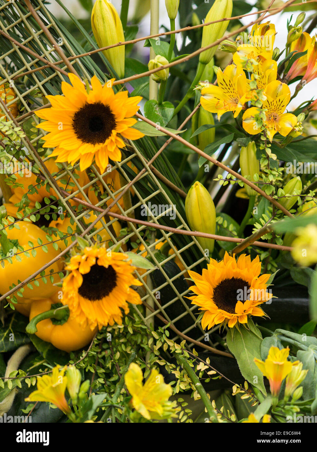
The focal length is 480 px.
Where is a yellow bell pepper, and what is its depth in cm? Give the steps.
Position in the image: (60, 327)
Edges: (31, 305), (84, 345)
Span in the image = sqrt((84 - 31)**2 + (345 - 305)**2) = 66 px
Physical span ~ 8.2 cm
Depth = focal length * physical span / span in the image = 480 * 8.2 / 66 = 59.6 cm
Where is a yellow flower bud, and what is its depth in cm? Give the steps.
Position in the image: (201, 214)
Edges: (195, 182), (210, 251)
Span in the image = sqrt((210 - 195)**2 + (251 - 182)**2) = 71 px
Physical span ~ 8.2 cm
Depth = focal length * physical span / span in the image = 480 * 8.2 / 71 = 55.4 cm
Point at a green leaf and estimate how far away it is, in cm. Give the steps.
Position in the image: (247, 352)
Edges: (240, 324), (264, 394)
Span in the image = sqrt((264 - 240)**2 + (394 - 324)**2) = 74 px
Physical span ~ 8.1 cm
Depth = focal length * physical span / span in the image = 480 * 8.1 / 74 = 52.5 cm
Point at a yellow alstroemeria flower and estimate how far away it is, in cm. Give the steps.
Position in the image: (272, 112)
Edges: (254, 134), (287, 86)
Span in the image = sqrt((287 - 254)**2 + (134 - 86)**2) = 58 px
Physical span ~ 6.4 cm
Depth = focal length * physical span / span in the image = 480 * 6.4 / 58 = 53.0 cm
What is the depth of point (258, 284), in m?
0.525
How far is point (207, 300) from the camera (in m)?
0.526
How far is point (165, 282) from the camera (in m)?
0.572
